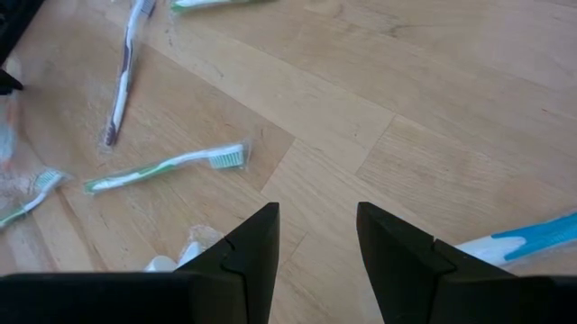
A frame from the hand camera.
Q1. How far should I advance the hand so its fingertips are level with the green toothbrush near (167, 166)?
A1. Estimated 12.8 cm.

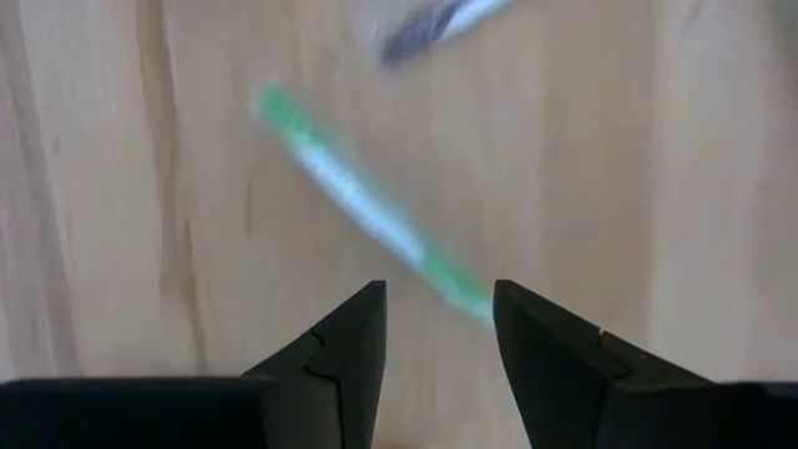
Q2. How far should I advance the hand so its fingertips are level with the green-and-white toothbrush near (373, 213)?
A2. Estimated 4.3 cm.

